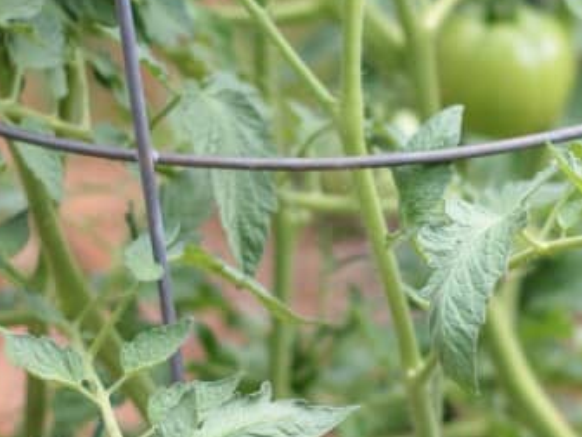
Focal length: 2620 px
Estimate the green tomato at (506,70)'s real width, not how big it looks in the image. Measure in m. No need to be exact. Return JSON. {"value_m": 0.06}
